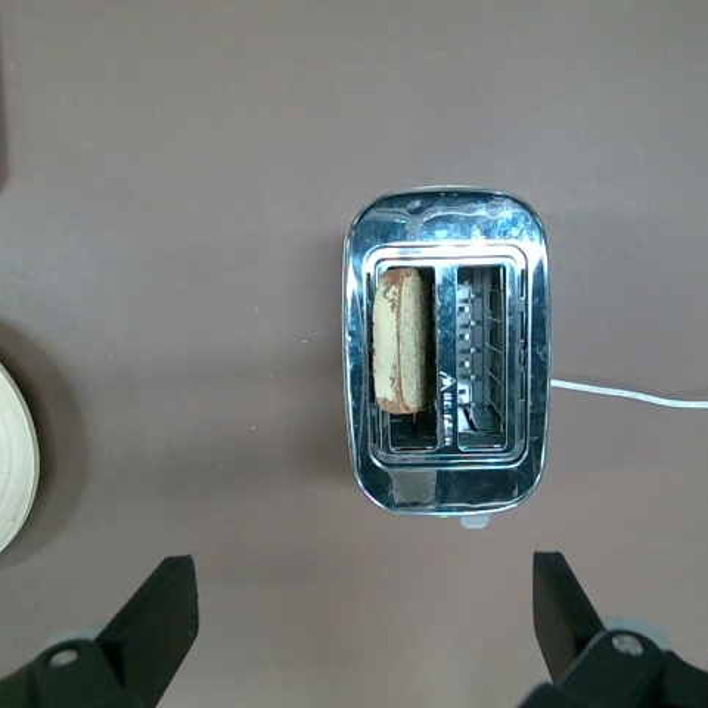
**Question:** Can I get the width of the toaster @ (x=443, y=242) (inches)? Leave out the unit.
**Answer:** 6.1

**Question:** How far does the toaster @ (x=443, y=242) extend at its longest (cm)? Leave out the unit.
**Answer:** 24.9

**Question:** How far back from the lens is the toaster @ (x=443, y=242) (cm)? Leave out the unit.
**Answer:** 41.2

